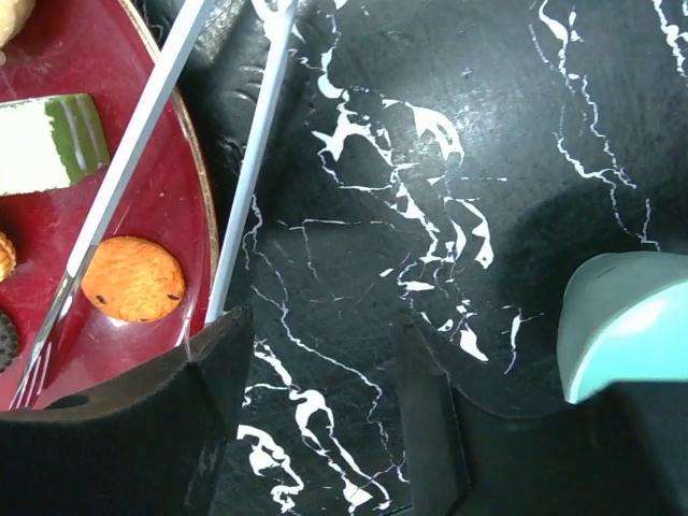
If the image gets a direction arrow showing which way the gripper must move to reach the biscuit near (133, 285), does it point left or right? left
If air were blown at the biscuit from the outside inward toward the photo's middle, which way would the biscuit be pushed, left or right? right
